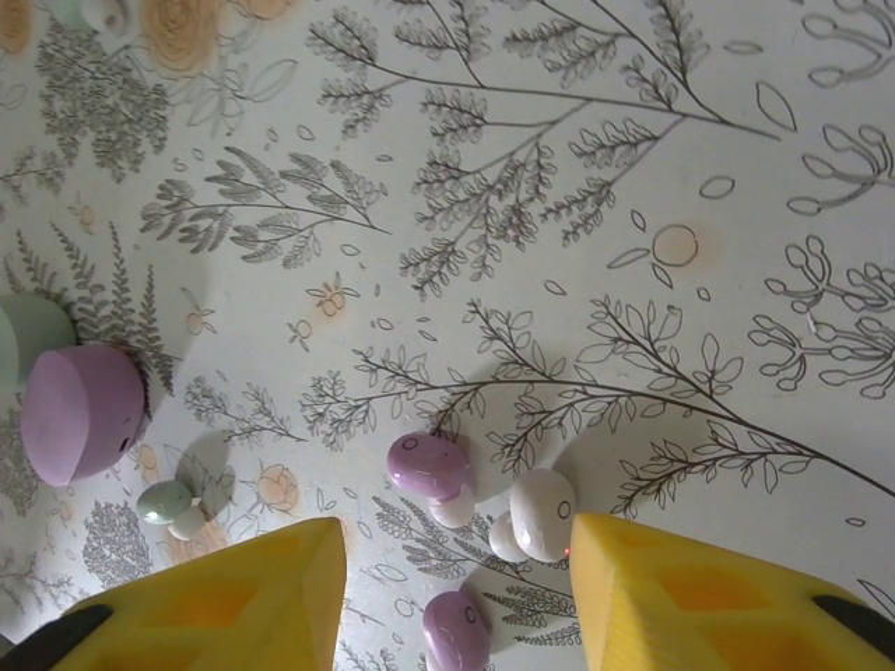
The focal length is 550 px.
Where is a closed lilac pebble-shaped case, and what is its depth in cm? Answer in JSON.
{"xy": [81, 413], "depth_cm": 19.2}
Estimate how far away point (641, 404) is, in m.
0.12
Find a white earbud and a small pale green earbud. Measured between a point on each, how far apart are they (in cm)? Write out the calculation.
White earbud: pixel (543, 510), depth ~ 12.6 cm
Small pale green earbud: pixel (165, 501), depth ~ 19.9 cm
Difference across the image ~ 12.8 cm
Depth difference = 19.9 - 12.6 = 7.3 cm
Distance = sqrt(difference across the image**2 + depth difference**2) = sqrt(12.8**2 + 7.3**2) = 14.7 cm
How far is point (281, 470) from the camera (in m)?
0.18
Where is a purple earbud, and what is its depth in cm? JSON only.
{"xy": [428, 464], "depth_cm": 13.8}
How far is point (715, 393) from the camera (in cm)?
11.5
